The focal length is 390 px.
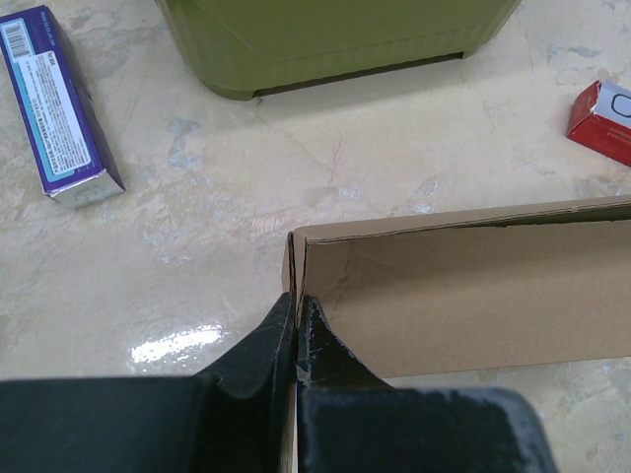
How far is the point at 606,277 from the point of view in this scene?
0.563 feet

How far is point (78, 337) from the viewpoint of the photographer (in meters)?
0.307

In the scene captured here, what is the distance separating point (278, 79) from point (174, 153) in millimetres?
120

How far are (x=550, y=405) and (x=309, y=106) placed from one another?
0.351 metres

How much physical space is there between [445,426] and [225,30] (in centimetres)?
31.7

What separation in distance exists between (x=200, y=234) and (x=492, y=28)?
0.344m

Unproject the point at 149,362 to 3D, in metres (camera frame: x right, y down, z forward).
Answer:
(-0.138, 0.098, 0.306)

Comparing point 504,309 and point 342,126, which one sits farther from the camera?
point 342,126

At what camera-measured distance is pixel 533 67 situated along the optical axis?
1.408 ft

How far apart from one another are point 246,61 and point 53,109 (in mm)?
168

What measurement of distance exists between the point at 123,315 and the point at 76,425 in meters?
0.322

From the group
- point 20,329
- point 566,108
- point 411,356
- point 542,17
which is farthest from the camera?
point 542,17

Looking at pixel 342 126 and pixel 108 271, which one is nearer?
pixel 108 271

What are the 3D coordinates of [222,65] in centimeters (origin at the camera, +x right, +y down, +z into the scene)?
(-8.5, -14.9, 32.7)

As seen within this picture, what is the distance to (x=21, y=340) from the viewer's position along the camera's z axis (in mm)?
302

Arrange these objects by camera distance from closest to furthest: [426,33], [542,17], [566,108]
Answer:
1. [426,33]
2. [566,108]
3. [542,17]

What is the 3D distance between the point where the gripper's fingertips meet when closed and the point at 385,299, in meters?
0.037

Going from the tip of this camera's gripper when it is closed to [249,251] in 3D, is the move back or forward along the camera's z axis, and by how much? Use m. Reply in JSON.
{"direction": "forward", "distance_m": 0.191}

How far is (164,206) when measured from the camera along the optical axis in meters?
0.345

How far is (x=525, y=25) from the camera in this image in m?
0.447

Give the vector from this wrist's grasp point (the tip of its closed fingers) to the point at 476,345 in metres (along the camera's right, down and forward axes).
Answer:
(0.073, 0.020, 0.013)

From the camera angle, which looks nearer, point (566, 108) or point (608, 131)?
point (608, 131)

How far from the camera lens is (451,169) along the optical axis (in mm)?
381

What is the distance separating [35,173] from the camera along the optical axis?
1.126ft

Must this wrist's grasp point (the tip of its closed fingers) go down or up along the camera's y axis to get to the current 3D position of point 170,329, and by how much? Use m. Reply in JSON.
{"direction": "down", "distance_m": 0.050}

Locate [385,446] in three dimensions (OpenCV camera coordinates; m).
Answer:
(0.005, 0.016, 0.030)

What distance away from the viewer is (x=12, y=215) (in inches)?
13.02
